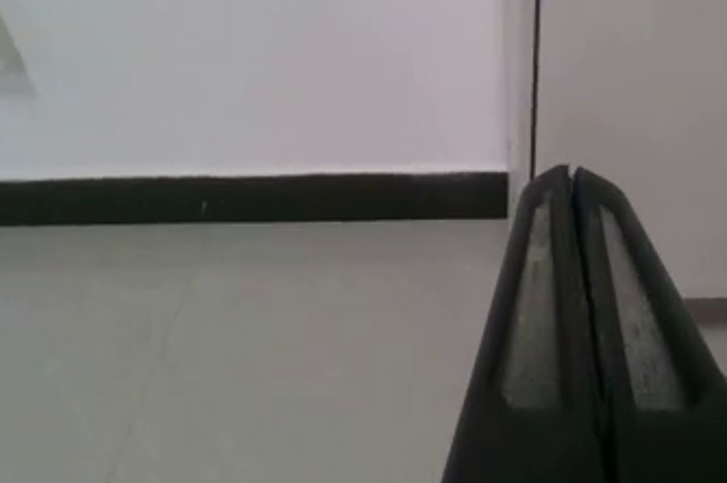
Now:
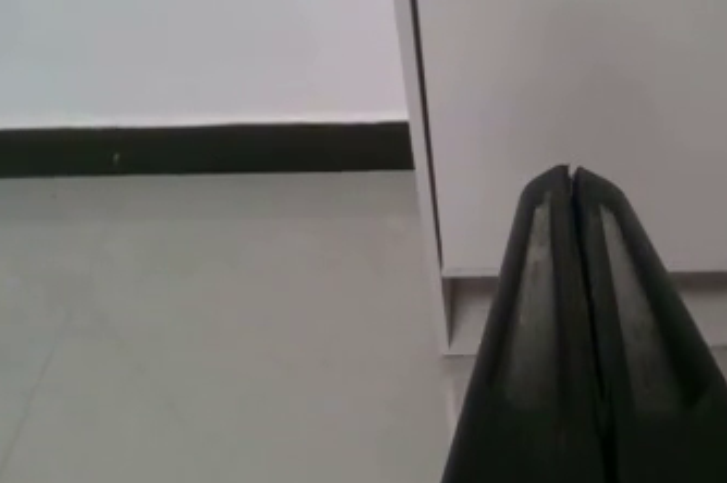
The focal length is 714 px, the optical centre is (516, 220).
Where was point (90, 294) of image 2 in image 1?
[186, 329]
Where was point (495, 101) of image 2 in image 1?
[597, 134]
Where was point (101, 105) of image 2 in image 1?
[202, 156]
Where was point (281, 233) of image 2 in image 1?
[362, 275]
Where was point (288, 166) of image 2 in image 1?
[366, 214]
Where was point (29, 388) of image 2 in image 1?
[133, 413]
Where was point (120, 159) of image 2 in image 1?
[213, 207]
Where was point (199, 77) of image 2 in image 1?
[294, 130]
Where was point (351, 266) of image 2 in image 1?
[429, 304]
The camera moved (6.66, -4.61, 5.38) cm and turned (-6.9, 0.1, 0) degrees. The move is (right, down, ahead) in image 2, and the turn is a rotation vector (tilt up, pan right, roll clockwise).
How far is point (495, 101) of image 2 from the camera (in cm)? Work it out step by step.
Same point in image 1: (597, 134)
Lens distortion: small
With the camera's turn undone = (597, 134) rotated by (6.9, -0.1, 0) degrees = (598, 45)
Shift in x = 598 - 495 = 103 px
Pixels from centre = 598 - 516 = 82 px
Depth = (focal length * move right - pixels from centre * move ahead) / shift = (714 * 6.66 - 82 * 5.38) / 103 = (4755.24 - 441.16) / 103 = 4314.08 / 103 = 41.9 cm
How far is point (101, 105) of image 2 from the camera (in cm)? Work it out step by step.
Same point in image 1: (202, 156)
Lens distortion: small
With the camera's turn undone = (202, 156) rotated by (6.9, -0.1, 0) degrees = (195, 68)
Shift in x = 195 - 101 = 94 px
Pixels from centre = 195 - 516 = -321 px
Depth = (focal length * move right - pixels from centre * move ahead) / shift = (714 * 6.66 - (-321) * 5.38) / 94 = (4755.24 - (-1726.98)) / 94 = 6482.22 / 94 = 69.0 cm
